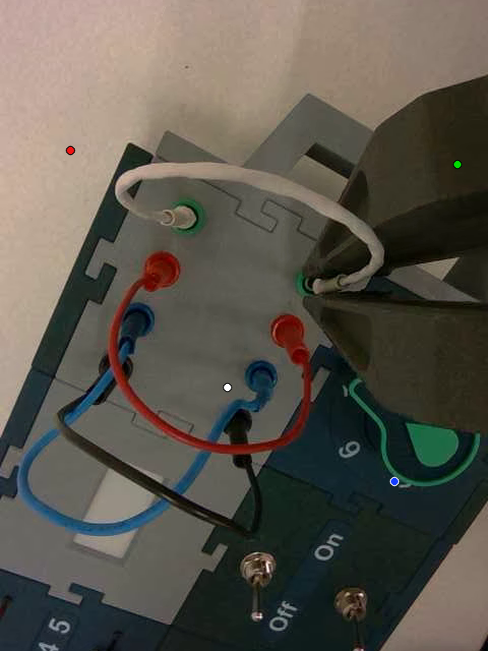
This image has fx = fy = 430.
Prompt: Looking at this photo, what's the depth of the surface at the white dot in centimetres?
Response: 18.7

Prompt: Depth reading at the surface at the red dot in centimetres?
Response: 23.8

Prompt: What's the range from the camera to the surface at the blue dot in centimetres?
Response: 20.6

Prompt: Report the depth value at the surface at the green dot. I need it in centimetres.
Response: 6.8

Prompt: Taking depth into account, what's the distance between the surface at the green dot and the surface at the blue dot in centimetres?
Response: 17.4

